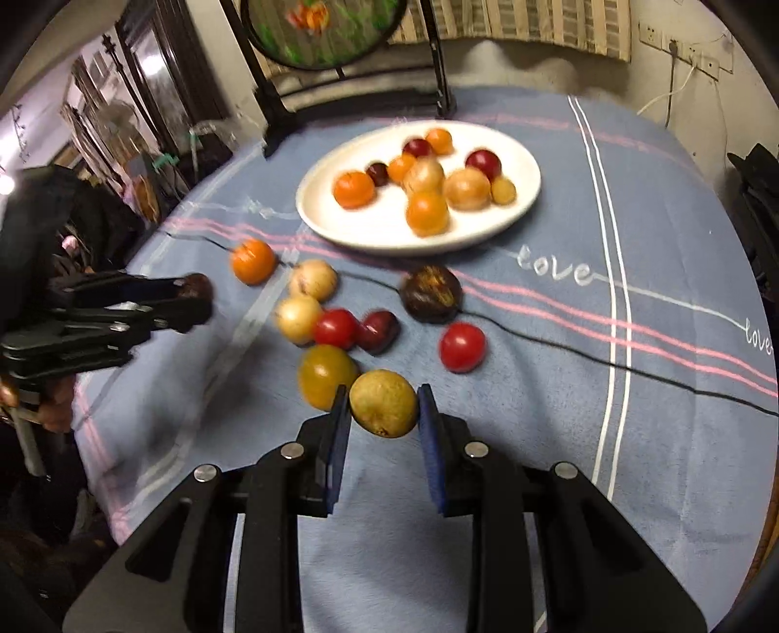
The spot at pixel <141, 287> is 0.104 m above the work surface.
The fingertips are 0.058 m off the work surface.
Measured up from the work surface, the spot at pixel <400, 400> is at 0.080 m.
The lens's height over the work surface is 0.183 m.
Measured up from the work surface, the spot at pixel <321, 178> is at 0.021 m.
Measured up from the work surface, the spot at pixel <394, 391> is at 0.082 m.
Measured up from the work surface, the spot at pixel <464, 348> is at 0.018 m.
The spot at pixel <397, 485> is 0.000 m above the work surface.
